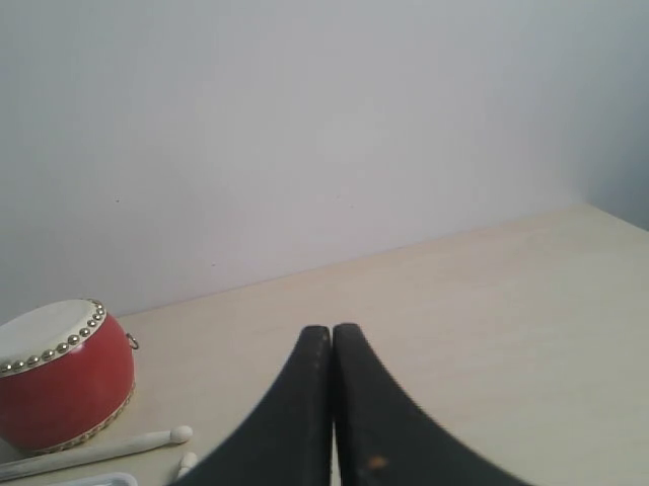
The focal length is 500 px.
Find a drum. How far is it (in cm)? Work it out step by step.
Pixel: (61, 375)
Edges: (69, 300), (69, 447)
Span in pixels = 447 - 300 = 147 px
Real span ~ 13.9 cm
Distance = focal length * real span / span in pixels = 500 * 13.9 / 147 = 47.3 cm
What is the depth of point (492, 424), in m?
0.387
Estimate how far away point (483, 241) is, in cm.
67.9
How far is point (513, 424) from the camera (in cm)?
38.2
